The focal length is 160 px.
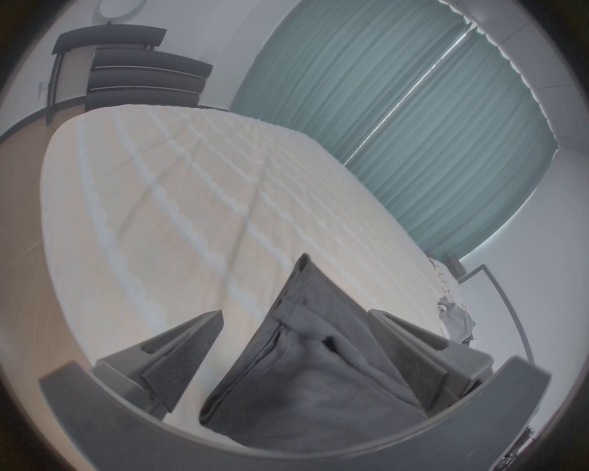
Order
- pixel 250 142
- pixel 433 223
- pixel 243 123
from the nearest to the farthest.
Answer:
pixel 250 142 < pixel 243 123 < pixel 433 223

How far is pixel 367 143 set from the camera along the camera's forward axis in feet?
4.35

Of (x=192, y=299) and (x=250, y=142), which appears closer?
(x=192, y=299)

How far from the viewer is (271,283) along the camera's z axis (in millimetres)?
184

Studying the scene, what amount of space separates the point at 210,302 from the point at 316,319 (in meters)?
0.12

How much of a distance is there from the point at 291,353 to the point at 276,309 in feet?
0.16

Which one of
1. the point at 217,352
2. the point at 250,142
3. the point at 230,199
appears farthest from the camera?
the point at 250,142

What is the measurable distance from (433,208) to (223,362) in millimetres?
1931

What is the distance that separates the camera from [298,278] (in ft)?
0.63

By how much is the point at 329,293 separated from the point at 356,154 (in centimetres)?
160.0

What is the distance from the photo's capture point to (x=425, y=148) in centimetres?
110.3

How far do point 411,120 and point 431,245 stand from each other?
1.31 m

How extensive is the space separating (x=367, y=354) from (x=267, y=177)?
0.36 metres

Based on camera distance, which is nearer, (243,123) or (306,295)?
(306,295)

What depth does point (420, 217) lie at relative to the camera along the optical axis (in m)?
1.37

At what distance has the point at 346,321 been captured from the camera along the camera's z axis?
19.5 centimetres

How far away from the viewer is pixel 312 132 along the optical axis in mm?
1497

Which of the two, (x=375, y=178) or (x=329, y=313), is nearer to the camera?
(x=329, y=313)

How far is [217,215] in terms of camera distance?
0.19 m

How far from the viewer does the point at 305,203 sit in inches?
13.80

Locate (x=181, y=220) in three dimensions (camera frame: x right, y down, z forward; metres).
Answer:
(-0.125, -0.017, 0.155)

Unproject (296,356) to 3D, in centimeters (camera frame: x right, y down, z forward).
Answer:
(0.3, 12.1, 13.6)

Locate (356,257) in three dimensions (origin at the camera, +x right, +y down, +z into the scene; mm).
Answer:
(140, 49, 339)
